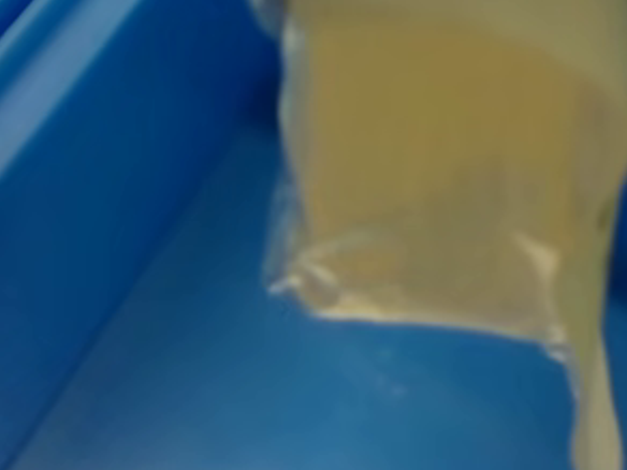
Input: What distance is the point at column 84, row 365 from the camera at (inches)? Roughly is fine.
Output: 12 inches
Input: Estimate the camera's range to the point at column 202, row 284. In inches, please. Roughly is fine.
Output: 12 inches
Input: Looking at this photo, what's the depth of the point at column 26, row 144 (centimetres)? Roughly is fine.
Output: 19 centimetres
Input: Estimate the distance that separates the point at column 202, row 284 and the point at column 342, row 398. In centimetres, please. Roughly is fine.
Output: 4 centimetres
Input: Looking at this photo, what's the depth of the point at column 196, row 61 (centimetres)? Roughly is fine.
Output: 26 centimetres
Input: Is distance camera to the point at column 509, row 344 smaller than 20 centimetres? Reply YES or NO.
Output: NO
